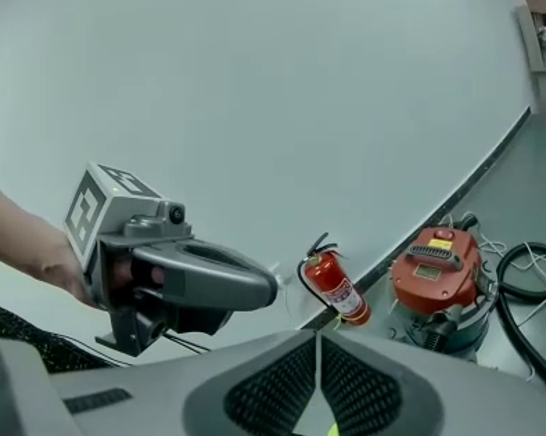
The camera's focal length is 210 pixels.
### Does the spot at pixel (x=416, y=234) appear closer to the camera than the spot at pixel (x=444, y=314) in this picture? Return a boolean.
false

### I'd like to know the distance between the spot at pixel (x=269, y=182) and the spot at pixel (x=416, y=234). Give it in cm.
78.3

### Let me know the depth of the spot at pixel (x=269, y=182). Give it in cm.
69.5

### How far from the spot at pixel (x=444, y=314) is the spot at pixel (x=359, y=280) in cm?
59.9

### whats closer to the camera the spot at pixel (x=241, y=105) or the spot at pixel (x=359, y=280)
spot at pixel (x=241, y=105)

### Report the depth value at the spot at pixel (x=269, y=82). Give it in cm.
60.4

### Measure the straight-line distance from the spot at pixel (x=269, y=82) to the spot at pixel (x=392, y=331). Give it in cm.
96.8

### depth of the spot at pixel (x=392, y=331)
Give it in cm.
62.1

